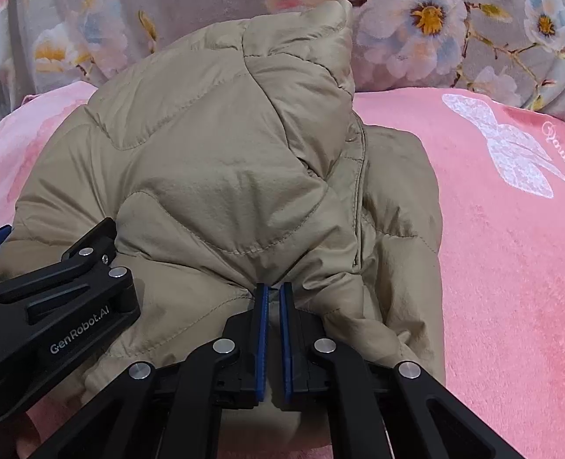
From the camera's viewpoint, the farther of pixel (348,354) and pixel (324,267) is pixel (324,267).
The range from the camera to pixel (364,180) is 0.134m.
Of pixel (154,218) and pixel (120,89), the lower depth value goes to pixel (154,218).
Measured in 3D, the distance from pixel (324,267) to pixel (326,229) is 0.016m.
